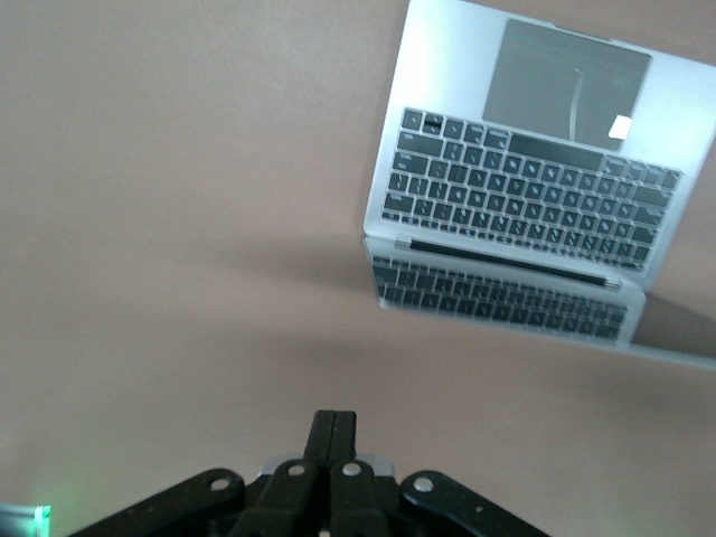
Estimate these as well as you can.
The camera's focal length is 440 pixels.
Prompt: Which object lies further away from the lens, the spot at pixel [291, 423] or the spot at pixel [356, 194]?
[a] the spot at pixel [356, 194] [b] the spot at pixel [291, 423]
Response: b

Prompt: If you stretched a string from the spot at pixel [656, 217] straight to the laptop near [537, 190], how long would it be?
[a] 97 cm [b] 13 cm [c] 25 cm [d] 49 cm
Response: b

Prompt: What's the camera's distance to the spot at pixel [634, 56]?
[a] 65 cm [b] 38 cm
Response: b

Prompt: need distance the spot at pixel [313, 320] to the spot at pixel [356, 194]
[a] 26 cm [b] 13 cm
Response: b

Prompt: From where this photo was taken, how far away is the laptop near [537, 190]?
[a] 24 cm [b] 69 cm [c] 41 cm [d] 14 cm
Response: c

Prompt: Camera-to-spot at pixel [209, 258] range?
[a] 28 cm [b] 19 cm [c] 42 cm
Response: c

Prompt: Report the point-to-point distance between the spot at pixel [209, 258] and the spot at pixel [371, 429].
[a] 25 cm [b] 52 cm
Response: a

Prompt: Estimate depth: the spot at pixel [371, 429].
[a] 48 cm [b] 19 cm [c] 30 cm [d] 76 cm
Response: a

